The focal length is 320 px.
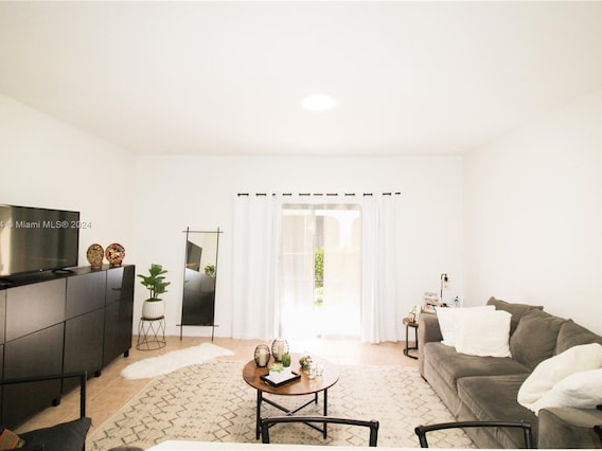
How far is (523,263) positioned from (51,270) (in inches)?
188

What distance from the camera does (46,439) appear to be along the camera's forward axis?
169 centimetres

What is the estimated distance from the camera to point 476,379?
2481mm

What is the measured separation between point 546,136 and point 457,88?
4.15ft

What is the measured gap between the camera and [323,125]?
3445 millimetres

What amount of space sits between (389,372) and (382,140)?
2.73m

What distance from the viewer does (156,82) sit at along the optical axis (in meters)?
2.48

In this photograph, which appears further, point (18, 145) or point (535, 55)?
point (18, 145)

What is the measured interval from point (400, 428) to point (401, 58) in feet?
9.06

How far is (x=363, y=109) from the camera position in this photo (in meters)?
3.00

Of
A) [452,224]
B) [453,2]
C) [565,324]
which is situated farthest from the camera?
[452,224]

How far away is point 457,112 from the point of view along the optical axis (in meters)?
3.09

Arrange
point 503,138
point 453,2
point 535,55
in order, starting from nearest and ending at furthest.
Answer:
1. point 453,2
2. point 535,55
3. point 503,138

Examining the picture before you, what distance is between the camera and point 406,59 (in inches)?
84.6

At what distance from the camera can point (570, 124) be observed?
2847 millimetres

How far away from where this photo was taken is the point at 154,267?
164 inches

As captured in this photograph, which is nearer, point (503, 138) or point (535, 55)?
point (535, 55)

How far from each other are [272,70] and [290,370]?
2.40 metres

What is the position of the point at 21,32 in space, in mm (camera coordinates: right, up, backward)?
(-1671, 1156, -1872)

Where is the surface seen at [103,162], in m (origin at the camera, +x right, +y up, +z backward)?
(-2.57, 0.82, -4.09)

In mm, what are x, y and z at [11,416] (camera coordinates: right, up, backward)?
(-2109, -1391, -2275)

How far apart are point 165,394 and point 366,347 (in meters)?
2.61

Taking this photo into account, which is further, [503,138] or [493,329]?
[503,138]
